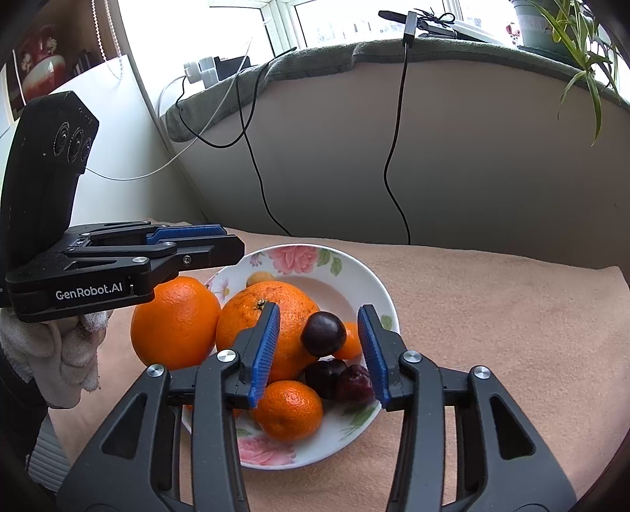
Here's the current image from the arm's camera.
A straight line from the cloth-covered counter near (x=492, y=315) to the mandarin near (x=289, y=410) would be 16.1cm long.
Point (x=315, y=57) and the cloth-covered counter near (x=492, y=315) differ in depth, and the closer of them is the cloth-covered counter near (x=492, y=315).
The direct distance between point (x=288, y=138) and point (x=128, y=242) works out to 27.2cm.
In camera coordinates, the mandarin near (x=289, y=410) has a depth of 10.1cm.
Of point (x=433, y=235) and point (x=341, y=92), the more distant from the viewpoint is point (x=433, y=235).
